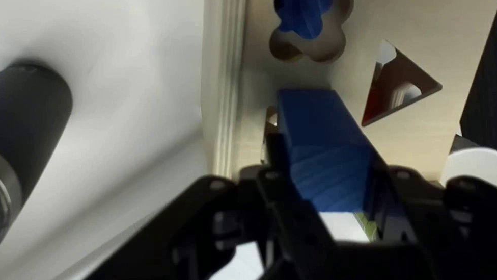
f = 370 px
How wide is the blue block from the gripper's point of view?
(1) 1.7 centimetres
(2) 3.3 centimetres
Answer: (2)
